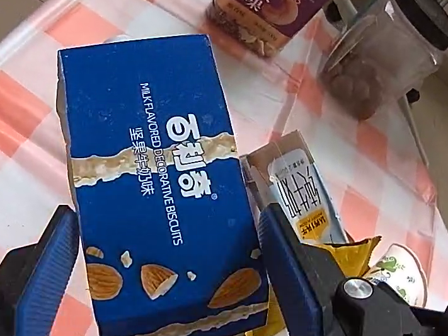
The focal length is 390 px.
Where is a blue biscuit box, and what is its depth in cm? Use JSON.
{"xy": [175, 271], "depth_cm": 10.8}
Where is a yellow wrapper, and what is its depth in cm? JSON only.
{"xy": [350, 256], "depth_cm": 26.3}
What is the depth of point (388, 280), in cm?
27.4
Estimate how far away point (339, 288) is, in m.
0.074
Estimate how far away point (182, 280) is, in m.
0.108
